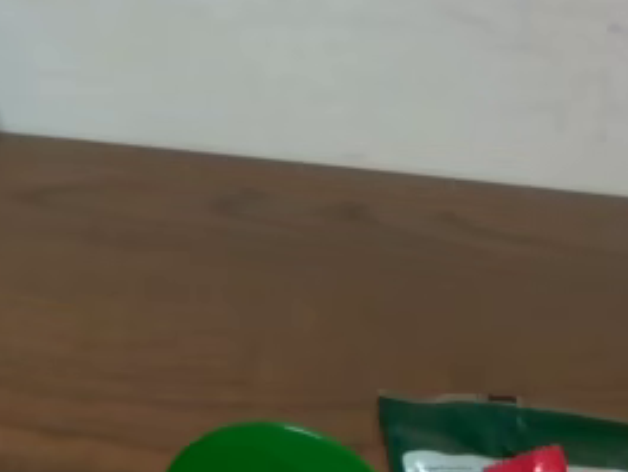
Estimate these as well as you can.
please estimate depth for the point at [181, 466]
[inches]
About 8.3 inches

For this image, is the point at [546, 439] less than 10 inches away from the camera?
No

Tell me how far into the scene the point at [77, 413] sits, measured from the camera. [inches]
About 13.3 inches

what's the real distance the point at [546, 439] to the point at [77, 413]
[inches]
About 8.6 inches

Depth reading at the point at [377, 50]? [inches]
About 23.2 inches

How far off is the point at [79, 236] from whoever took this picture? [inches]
About 18.7 inches

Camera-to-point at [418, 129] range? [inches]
About 24.4 inches

